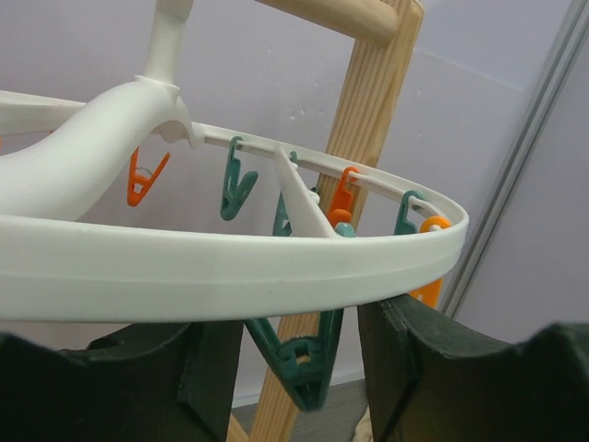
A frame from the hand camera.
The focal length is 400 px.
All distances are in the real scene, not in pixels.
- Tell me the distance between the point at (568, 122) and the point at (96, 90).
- 0.696 m
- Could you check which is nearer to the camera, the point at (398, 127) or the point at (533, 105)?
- the point at (398, 127)
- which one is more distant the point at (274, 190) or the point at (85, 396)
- the point at (274, 190)
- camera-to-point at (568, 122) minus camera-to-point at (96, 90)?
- 0.240 m
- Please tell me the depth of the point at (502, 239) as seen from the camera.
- 0.737 m
